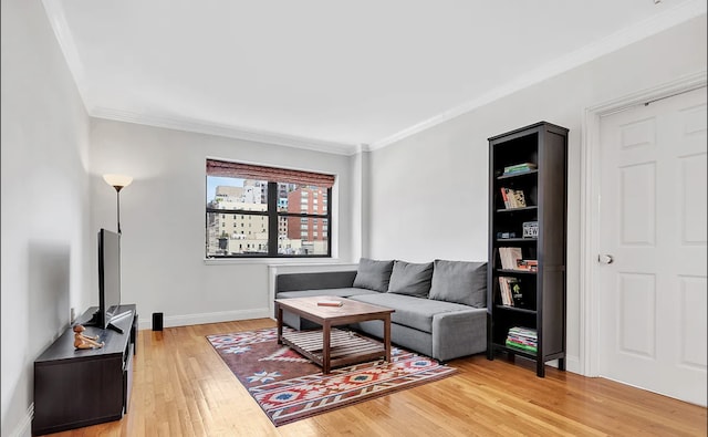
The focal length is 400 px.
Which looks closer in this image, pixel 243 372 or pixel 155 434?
pixel 155 434

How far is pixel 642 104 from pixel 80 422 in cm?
273

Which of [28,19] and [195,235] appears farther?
[195,235]

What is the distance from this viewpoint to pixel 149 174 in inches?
175

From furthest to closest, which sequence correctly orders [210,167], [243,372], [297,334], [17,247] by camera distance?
[210,167]
[297,334]
[243,372]
[17,247]

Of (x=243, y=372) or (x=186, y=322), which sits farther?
(x=186, y=322)

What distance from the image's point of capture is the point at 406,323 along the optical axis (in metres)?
3.44

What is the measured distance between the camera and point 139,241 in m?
4.35

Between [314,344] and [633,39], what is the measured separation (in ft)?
10.7

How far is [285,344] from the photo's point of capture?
12.0 feet

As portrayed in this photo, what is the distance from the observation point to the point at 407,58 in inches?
120

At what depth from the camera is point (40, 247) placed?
2219 mm

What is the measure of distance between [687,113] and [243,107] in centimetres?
401

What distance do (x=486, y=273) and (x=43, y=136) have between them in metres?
3.30

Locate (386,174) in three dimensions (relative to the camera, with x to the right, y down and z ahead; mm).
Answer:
(437, -592, 5344)

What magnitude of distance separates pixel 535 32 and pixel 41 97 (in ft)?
10.00

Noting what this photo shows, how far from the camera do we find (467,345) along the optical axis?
3.18 metres

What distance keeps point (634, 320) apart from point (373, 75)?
3016 millimetres

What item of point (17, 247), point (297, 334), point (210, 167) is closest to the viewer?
point (17, 247)

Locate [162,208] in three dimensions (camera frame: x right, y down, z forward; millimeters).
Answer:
(-2160, -112, 4492)

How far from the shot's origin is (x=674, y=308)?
646mm

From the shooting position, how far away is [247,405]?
235 centimetres

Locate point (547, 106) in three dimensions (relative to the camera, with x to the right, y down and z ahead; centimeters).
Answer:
(156, -90, 322)
